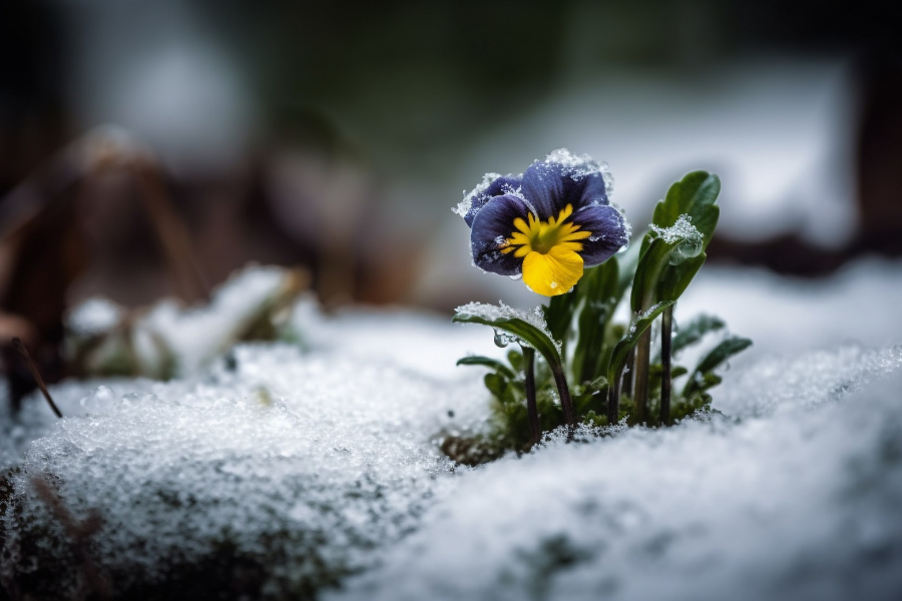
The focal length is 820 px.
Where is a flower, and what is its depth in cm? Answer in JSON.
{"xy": [545, 222], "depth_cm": 20.6}
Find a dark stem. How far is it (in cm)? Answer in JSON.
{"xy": [665, 365], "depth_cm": 21.6}
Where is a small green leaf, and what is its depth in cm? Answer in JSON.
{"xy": [673, 255], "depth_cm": 20.9}
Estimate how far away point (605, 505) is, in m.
0.173
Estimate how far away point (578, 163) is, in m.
0.208
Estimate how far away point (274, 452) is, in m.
0.206
